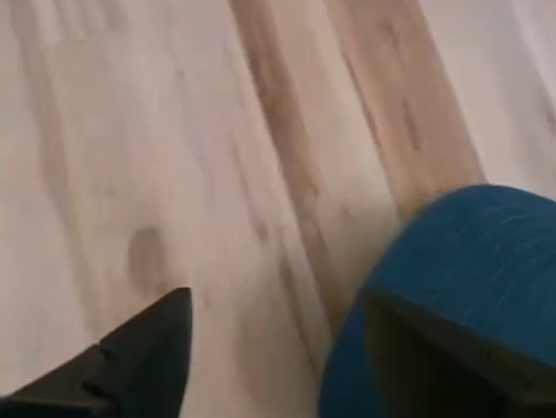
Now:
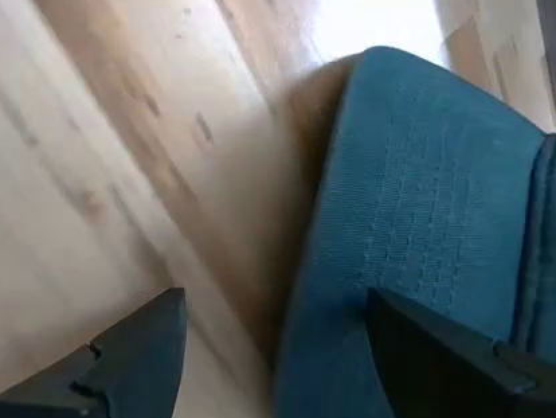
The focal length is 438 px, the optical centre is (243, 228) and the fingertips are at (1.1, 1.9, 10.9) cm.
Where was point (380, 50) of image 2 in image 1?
[492, 188]
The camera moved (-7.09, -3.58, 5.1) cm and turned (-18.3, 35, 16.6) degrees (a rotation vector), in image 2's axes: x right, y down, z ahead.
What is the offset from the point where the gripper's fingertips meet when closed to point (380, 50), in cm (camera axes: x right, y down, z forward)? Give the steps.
In image 1: (492, 188)
Lens distortion: small
With the camera's turn undone = (492, 188) rotated by (18.3, -35, -16.6) degrees = (170, 19)
Shift in x = 170 - 380 = -210 px
Pixels from centre = 170 - 243 = -73 px
Depth = (focal length * move right - pixels from centre * move ahead) / shift = (438 * (-7.09) - (-73) * 5.1) / (-210) = (-3105.42 - (-372.3)) / (-210) = -2733.12 / (-210) = 13.0 cm
Right of the camera = (x - centre x) * depth / focal length = (380 - 243) * 13.0 / 438 = 4.1 cm
Down from the camera = (y - centre y) * depth / focal length = (50 - 228) * 13.0 / 438 = -5.3 cm
From the fingertips = (right, down, depth) - fingertips = (4.1, -5.3, 13.0) - (1.1, 1.9, 10.9) = (3.0, -7.2, 2.1) cm
Between the fingers? no
